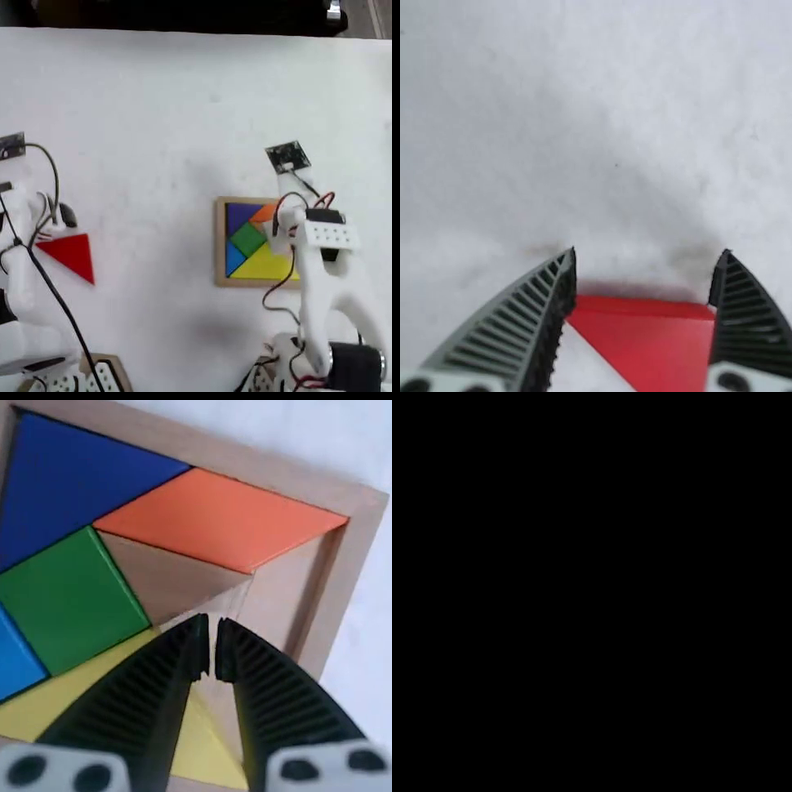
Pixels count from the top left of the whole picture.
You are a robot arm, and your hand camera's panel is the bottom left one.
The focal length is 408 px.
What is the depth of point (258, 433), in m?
0.129
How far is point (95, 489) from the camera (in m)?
0.122
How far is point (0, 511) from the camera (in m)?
0.127
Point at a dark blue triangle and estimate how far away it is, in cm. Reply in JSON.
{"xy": [69, 475], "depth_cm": 12.1}
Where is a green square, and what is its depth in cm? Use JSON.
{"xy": [69, 598], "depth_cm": 12.9}
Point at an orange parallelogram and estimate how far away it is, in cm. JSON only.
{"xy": [219, 519], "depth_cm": 12.6}
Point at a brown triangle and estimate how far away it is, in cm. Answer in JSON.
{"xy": [174, 579], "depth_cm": 12.9}
